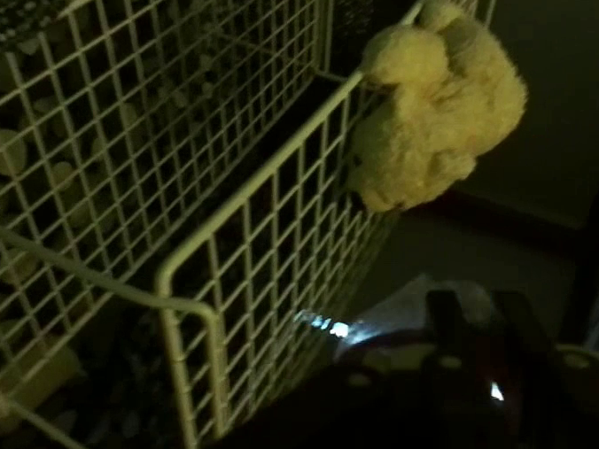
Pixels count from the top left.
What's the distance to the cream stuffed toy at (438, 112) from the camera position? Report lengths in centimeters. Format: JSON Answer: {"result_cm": 40.8}
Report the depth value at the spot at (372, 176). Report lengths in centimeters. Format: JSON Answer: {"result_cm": 39.6}
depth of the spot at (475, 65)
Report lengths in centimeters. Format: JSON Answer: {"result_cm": 43.7}
